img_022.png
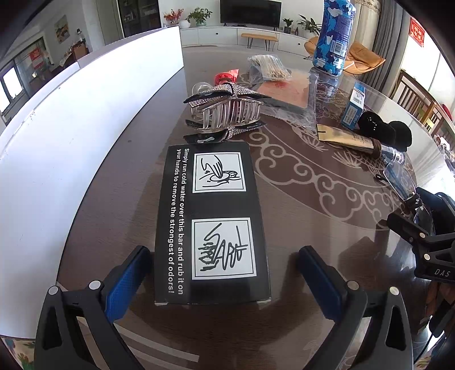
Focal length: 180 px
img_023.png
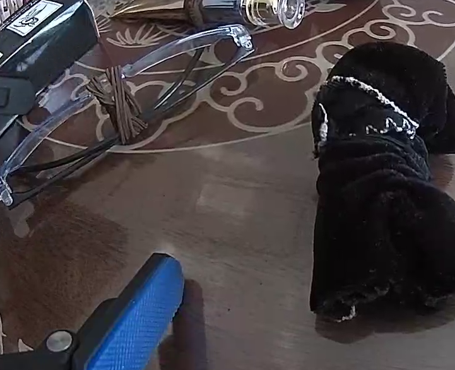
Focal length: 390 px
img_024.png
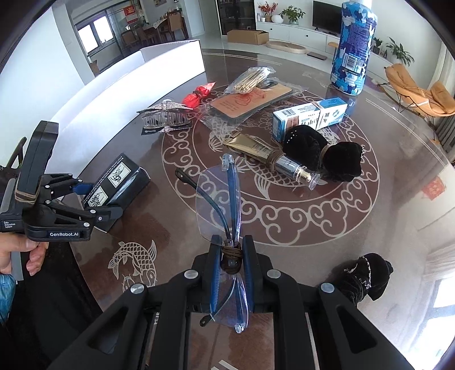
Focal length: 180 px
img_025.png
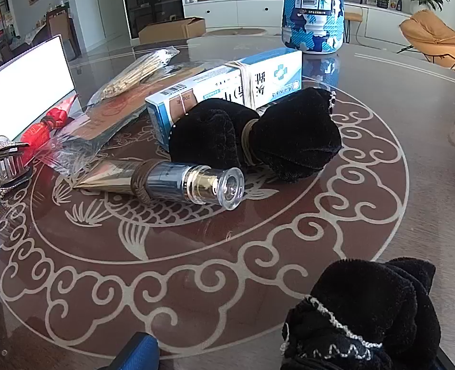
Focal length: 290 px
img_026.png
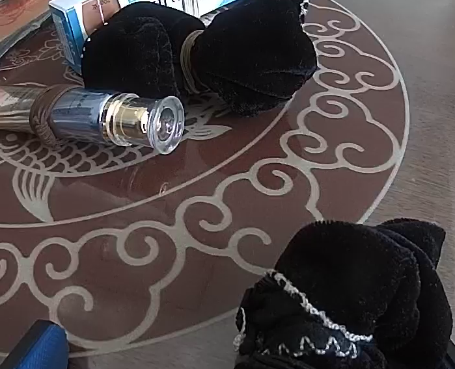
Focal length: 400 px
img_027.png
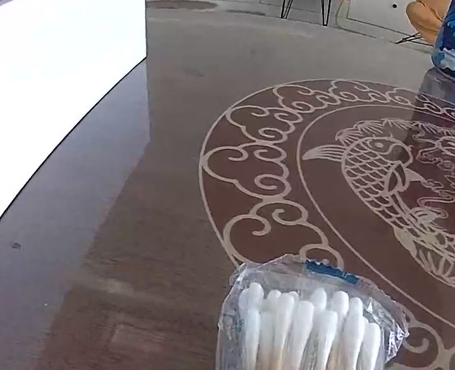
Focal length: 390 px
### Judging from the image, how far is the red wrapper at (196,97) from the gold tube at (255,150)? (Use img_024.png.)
171 millimeters

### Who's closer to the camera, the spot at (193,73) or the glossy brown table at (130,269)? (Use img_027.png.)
the glossy brown table at (130,269)

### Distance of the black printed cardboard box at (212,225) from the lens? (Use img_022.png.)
96 millimeters

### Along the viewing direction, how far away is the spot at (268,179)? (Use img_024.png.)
210 millimeters

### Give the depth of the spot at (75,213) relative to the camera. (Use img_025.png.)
183 millimeters

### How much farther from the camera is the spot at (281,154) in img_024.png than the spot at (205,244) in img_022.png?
106 millimeters

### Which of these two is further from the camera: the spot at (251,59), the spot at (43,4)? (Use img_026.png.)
the spot at (43,4)

